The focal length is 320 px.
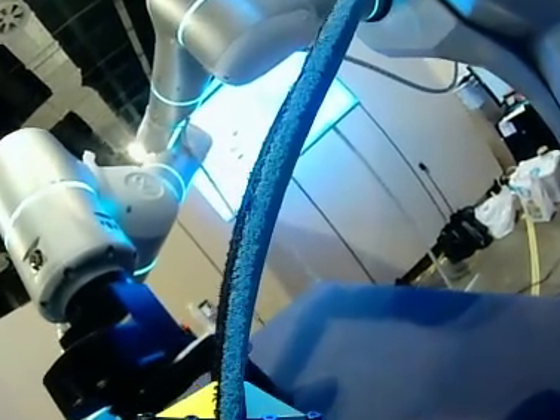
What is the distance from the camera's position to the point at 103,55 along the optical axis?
4.160 meters

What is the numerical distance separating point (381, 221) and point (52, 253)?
2241 mm

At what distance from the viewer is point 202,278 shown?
2.145 meters

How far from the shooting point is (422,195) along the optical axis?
226.1 centimetres

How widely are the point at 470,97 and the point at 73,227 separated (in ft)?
9.373

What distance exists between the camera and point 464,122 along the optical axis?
2294 millimetres

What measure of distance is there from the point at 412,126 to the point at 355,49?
0.754 meters

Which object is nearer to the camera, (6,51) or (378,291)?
(378,291)

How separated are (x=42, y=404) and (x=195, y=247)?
1.777 meters

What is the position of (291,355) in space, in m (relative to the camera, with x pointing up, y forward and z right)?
(-0.288, 0.581, 0.030)

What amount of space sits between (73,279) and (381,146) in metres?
2.361

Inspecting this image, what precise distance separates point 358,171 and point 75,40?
175.37 inches

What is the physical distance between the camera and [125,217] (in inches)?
11.06

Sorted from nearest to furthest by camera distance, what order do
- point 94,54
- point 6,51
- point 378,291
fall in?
point 378,291 → point 6,51 → point 94,54

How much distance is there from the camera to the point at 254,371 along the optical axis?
18.2 centimetres

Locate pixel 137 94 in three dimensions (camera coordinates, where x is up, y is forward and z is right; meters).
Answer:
(2.371, 5.402, -2.648)

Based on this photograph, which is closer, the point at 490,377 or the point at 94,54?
the point at 490,377

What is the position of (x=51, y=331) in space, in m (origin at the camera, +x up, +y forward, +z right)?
(-1.000, 2.042, -1.976)

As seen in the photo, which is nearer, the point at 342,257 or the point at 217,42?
the point at 217,42

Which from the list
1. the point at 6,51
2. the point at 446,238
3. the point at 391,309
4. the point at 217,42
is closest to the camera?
the point at 217,42

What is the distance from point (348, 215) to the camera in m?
2.223

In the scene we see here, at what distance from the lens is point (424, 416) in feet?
0.734

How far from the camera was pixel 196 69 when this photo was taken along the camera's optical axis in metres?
0.397
